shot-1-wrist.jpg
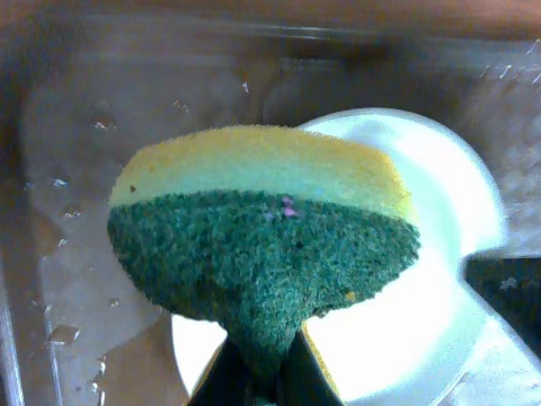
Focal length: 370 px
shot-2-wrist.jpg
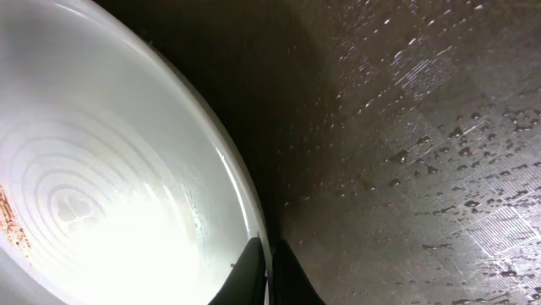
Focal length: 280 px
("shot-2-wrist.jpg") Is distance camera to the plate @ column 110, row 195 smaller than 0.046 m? No
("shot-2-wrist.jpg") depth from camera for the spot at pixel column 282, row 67 Depth: 0.078 m.
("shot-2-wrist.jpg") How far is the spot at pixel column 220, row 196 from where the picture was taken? Around 0.100 m.
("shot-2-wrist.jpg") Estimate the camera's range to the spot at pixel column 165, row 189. Estimated at 0.106 m.
